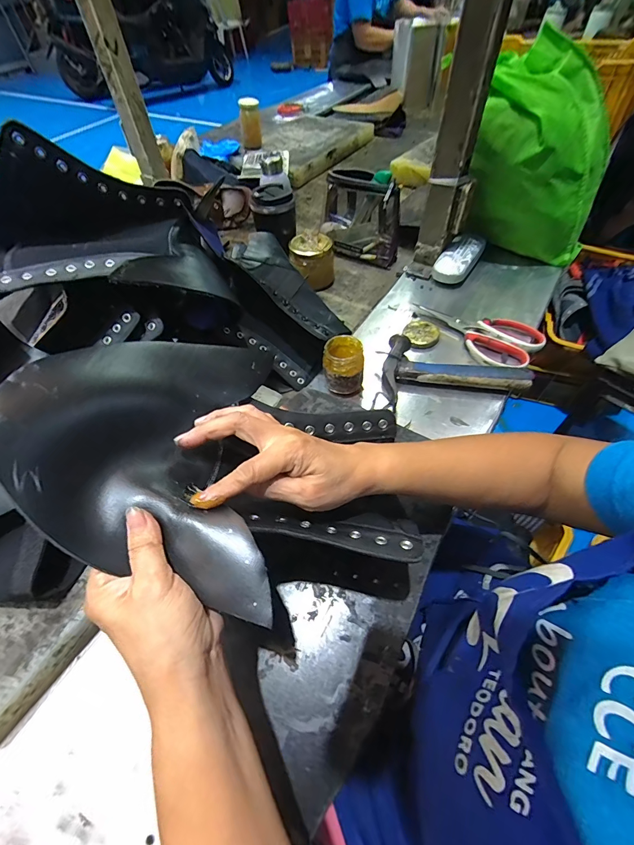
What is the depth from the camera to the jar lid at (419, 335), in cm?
59.9
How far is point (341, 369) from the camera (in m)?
0.498
